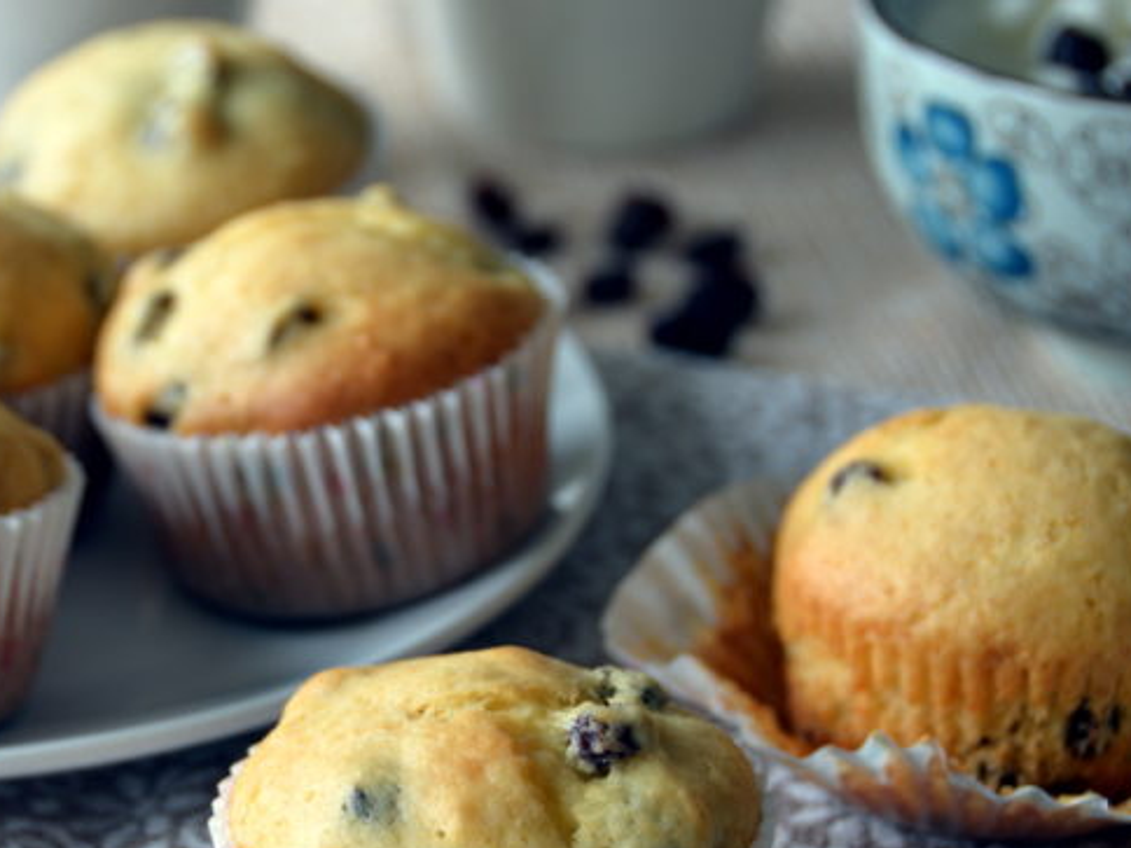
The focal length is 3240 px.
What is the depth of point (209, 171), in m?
0.61
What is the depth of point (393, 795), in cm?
41.5
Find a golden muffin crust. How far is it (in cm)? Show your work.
Location: (491, 797)
Edges: (234, 797), (758, 802)
Size in the image = sqrt((758 - 234)**2 + (802 - 797)**2) = 524 px
True size ~ 6.7 cm
Depth = focal length * true size / size in the image = 3240 * 6.7 / 524 = 41.4 cm
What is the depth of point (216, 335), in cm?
52.8
